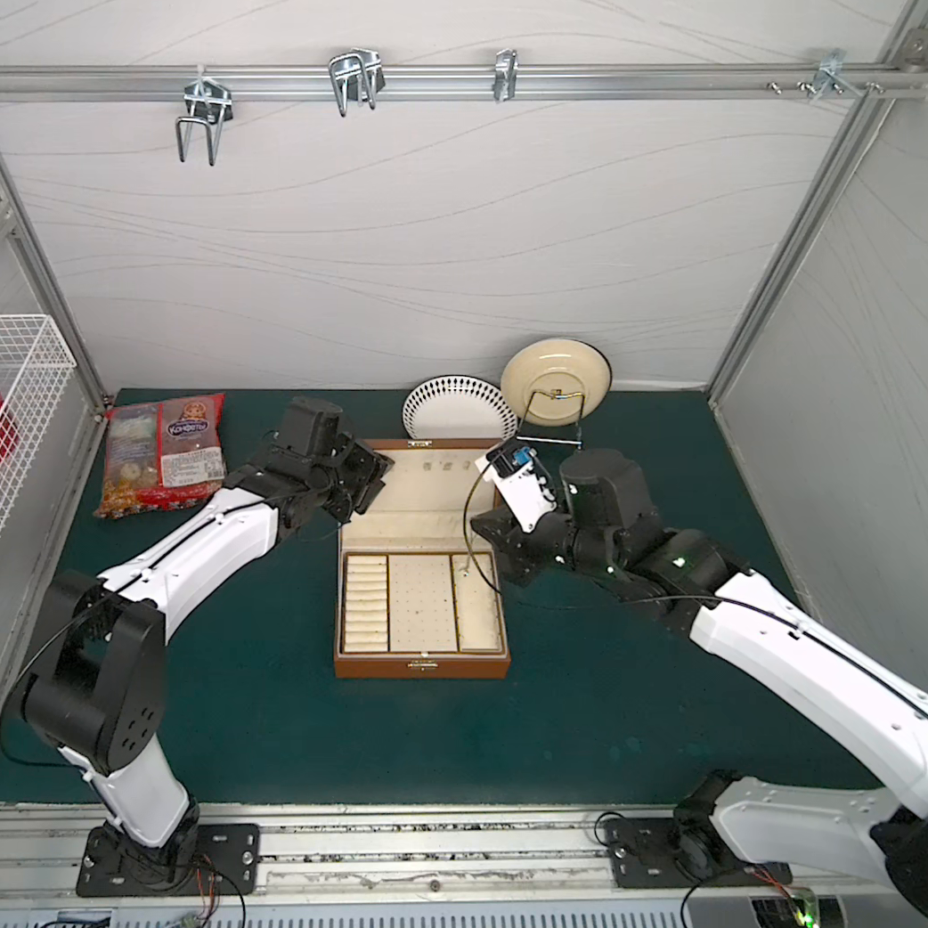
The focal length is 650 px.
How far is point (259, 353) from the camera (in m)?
1.200
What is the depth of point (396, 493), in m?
0.902
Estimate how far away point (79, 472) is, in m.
1.179
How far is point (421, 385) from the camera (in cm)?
120.4
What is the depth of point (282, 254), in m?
1.056
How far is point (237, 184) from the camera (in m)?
0.947
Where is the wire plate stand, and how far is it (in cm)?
(518, 435), 113.6 cm
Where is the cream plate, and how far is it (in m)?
(550, 383), 1.055 m
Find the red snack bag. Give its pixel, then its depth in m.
(168, 452), 1.094 m
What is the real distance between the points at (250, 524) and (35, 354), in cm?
34.4
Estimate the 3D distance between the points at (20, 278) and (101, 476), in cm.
33.4
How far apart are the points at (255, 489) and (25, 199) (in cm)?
65.6
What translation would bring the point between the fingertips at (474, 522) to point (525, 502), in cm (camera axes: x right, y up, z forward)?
3.8, 3.1, -9.9
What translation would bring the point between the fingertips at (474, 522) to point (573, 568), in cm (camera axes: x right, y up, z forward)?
8.3, -3.4, -11.5
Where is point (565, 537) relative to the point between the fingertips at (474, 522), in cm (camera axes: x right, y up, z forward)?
7.2, -0.1, -12.8
